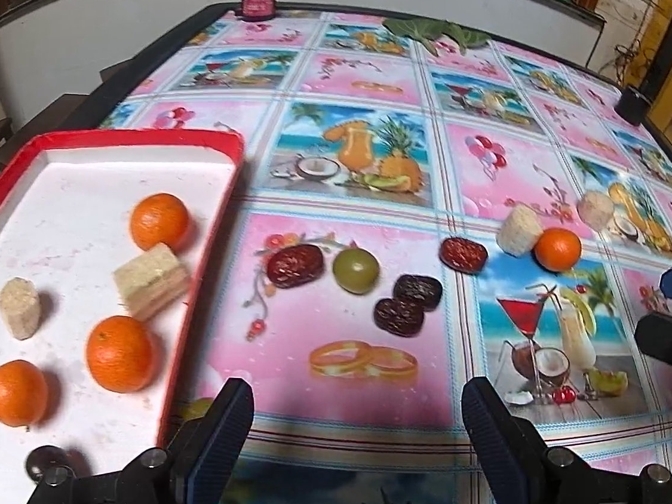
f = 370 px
Counting the beige peeled chunk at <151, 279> and the dark wrinkled date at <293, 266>, how many lie further left in the image than the dark wrinkled date: one or none?
1. one
2. none
1. one
If this camera image were flipped horizontally twice, which side of the dark wrinkled date would the beige peeled chunk be on: right or left?
1. left
2. right
1. left
After mirroring the image top-to-bottom, which would appear higher, the orange at <121, 357> or the beige peeled chunk?
1. the beige peeled chunk
2. the orange
2. the orange
